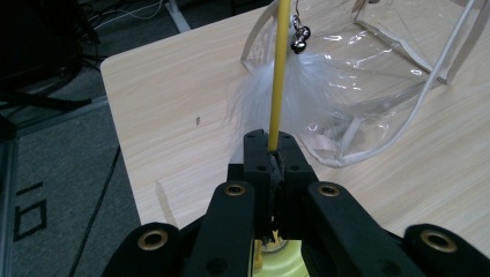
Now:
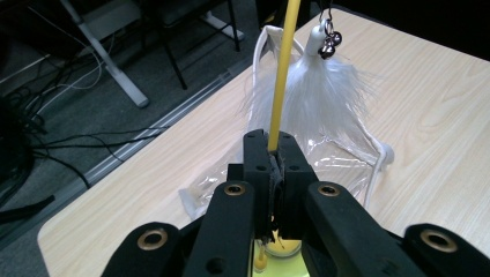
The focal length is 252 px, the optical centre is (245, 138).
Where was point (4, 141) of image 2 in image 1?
[62, 39]
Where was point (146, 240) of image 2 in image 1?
on the gripper
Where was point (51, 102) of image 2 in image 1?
[108, 22]
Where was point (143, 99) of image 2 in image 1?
hidden
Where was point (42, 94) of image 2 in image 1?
[102, 13]
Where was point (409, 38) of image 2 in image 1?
out of view
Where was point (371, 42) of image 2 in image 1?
out of view
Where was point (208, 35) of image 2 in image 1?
out of view
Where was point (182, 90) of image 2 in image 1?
hidden
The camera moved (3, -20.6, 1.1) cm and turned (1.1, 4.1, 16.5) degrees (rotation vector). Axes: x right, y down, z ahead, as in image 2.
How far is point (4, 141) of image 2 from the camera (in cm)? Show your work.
Same point in image 1: (62, 39)
Lens distortion: small
Corrected for the turn = (62, 39) rotated by (-1.1, -4.1, -16.5) degrees = (13, 100)
Parallax in y = 100 - 141 = -41 px
Pixels from centre = 100 - 138 = -38 px
Depth = (focal length · move down - pixels from centre · move ahead) / parallax = (252 · (-20.6) - (-38) · 1.1) / (-41) = (-5191.2 - (-41.8)) / (-41) = -5149.4 / (-41) = 125.6 cm
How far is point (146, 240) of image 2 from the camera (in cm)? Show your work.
Same point in image 1: it moves with the camera, so can't triangulate
Depth ≈ 5.8 cm
